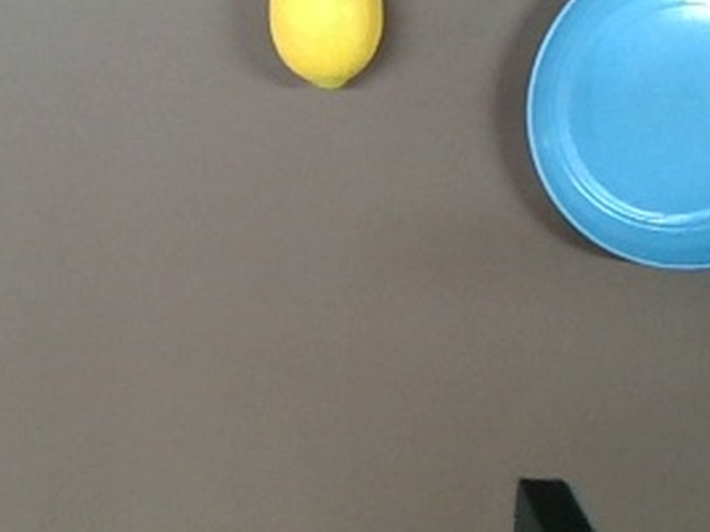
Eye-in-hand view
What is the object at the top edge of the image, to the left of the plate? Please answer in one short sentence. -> The object is a lemon.
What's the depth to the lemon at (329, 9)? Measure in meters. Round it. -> 0.55 m.
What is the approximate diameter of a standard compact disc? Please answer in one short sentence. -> A standard compact disc is approximately 12 centimetres in diameter.
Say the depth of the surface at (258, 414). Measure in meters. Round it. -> 0.68 m.
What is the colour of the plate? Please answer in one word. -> Blue
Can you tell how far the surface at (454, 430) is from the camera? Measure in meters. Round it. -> 0.69 m.
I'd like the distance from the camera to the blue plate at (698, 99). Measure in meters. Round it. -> 0.62 m.
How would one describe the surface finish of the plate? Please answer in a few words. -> Smooth and glossy
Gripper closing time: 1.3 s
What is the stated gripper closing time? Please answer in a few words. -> 1.3 seconds
